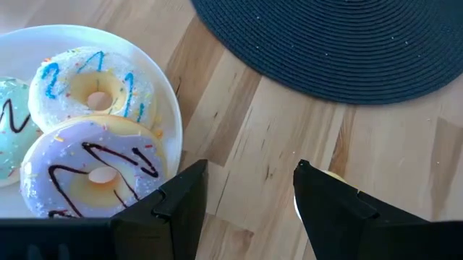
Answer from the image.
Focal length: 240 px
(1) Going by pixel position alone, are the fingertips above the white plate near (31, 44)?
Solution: No.
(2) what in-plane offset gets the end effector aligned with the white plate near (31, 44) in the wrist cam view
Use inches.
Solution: Left by 7.2 in, up by 2.3 in.
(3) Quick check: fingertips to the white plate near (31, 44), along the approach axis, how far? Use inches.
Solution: Around 4.5 in.
